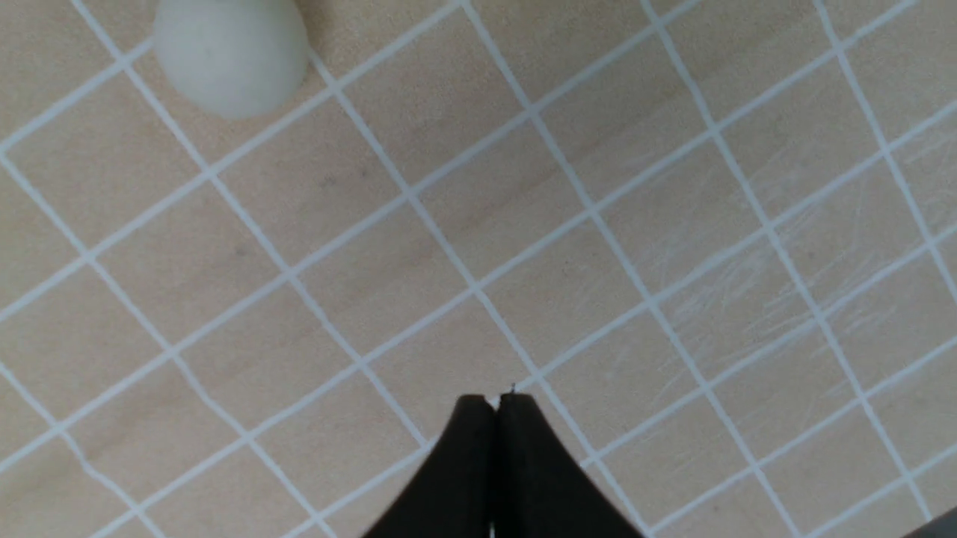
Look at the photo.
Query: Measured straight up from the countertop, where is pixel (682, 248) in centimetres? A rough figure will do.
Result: Its height is 0 cm.
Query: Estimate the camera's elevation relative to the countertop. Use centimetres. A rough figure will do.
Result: The camera is at 22 cm.
